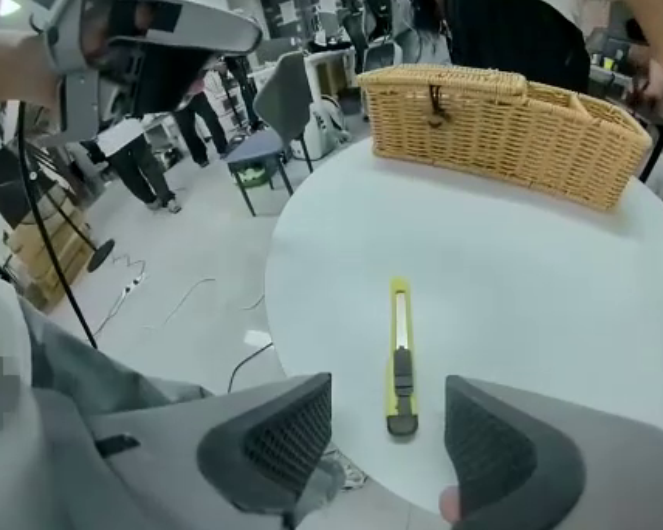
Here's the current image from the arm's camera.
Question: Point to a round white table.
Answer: (592, 327)

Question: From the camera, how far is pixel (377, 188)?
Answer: approximately 242 millimetres

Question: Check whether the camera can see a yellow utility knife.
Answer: yep

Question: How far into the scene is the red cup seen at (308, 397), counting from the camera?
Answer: This photo doesn't show any red cup.

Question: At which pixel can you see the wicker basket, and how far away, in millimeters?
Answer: (505, 132), 169 millimetres

